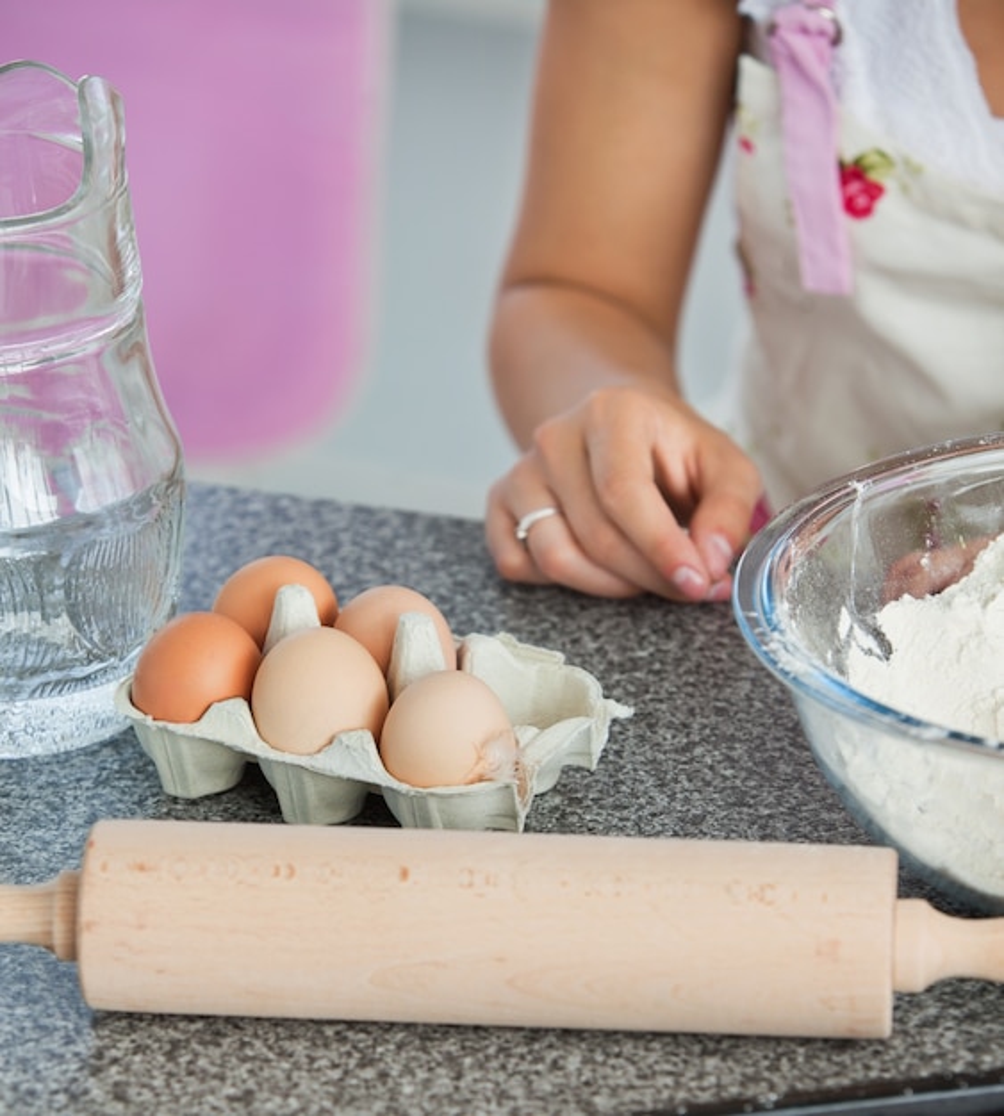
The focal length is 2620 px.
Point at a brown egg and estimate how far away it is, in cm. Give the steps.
Pixel: (316, 690)
Opposite edges: (252, 713), (378, 669)
Span in the image = √((378 − 252)² + (713 − 669)²) = 133 px
Real span ≈ 4.5 cm
Depth = focal length × real span / span in the image = 2620 × 4.5 / 133 = 88.6 cm
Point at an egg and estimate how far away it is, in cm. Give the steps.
Pixel: (448, 733)
Opposite edges: (384, 730), (514, 737)
Span in the image = √((514 − 384)² + (737 − 730)²) = 130 px
Real span ≈ 4.2 cm
Depth = focal length × real span / span in the image = 2620 × 4.2 / 130 = 84.6 cm
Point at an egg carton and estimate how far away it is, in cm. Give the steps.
Pixel: (355, 760)
Opposite edges: (148, 753), (630, 713)
Span in the image = √((630 − 148)² + (753 − 713)²) = 484 px
Real span ≈ 16.4 cm
Depth = focal length × real span / span in the image = 2620 × 16.4 / 484 = 88.8 cm
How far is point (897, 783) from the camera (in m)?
0.823
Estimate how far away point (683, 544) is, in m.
1.026
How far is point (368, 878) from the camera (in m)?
0.797
